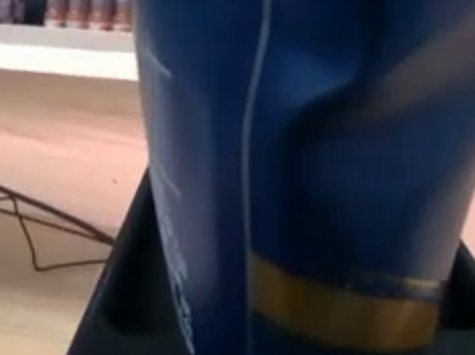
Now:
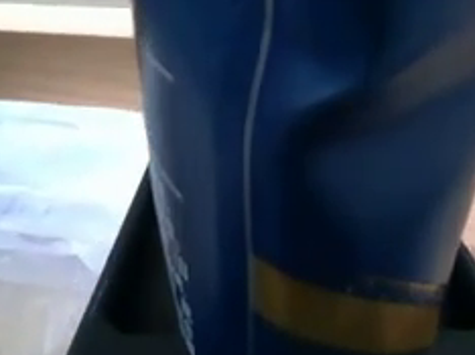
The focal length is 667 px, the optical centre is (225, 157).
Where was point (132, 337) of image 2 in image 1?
on the gripper
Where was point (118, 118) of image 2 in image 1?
out of view
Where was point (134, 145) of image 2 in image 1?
out of view
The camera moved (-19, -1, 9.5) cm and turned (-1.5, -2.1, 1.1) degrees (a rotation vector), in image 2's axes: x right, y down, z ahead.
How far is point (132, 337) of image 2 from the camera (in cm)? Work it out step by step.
In image 1: it moves with the camera, so can't triangulate
Depth by eye ~ 8.0 cm
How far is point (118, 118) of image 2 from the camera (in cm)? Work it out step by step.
In image 1: out of view, so can't triangulate
Depth by eye ~ 29.6 cm
